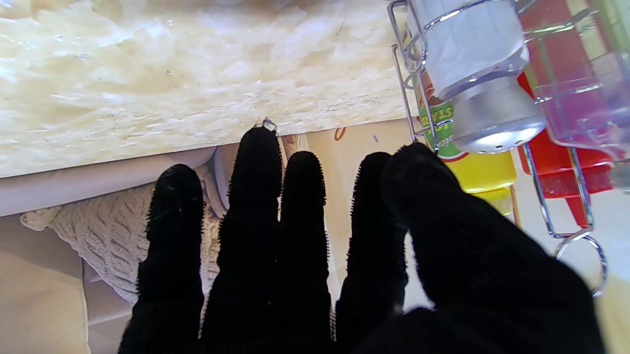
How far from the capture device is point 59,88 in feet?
0.567

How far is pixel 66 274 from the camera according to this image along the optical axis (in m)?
0.313

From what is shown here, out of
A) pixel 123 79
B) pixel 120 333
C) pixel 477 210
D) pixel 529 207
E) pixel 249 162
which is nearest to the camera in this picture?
pixel 477 210

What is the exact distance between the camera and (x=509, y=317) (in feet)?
0.152

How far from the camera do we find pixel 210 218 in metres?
0.360

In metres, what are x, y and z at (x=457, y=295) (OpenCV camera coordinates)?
(0.032, 0.025, 0.056)

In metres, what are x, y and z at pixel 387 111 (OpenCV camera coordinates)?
(0.126, -0.096, 0.402)

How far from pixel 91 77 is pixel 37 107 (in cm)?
6.1

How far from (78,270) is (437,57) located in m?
0.418

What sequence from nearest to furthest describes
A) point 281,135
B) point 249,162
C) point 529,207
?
point 249,162 < point 281,135 < point 529,207

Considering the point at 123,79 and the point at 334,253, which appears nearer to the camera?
the point at 123,79

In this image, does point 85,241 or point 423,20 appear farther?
point 85,241

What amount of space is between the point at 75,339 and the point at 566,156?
0.491 meters

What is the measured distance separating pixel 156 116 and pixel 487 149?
26.0 centimetres

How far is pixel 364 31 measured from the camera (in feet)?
0.598

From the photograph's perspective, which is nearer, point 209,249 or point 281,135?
point 209,249

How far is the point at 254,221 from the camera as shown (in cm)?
8.2

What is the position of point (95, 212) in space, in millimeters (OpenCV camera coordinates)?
(-263, 47, 339)

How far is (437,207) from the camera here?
0.209 ft

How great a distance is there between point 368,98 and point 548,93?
0.202 metres

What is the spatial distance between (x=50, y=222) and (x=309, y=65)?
0.364m

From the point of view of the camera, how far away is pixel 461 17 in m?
0.123

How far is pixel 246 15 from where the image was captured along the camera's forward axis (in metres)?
0.145
